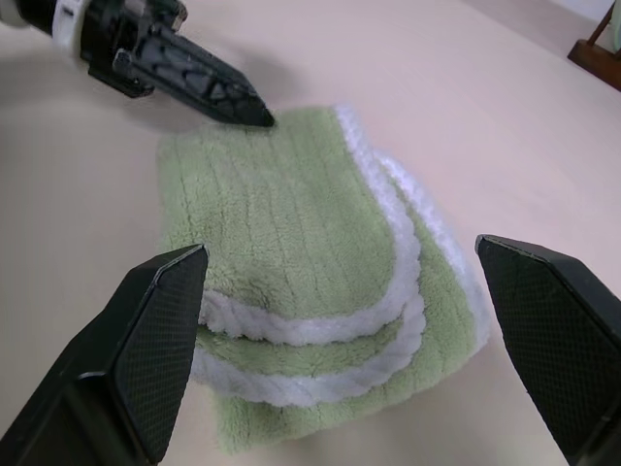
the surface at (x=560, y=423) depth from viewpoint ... 7cm
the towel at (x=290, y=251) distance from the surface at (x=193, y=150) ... 8cm
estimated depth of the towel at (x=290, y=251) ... 15cm
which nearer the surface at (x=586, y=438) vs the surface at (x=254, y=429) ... the surface at (x=586, y=438)
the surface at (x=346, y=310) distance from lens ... 14cm
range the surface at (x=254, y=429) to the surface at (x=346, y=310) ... 5cm
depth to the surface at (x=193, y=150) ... 19cm
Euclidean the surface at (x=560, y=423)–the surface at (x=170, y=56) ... 20cm
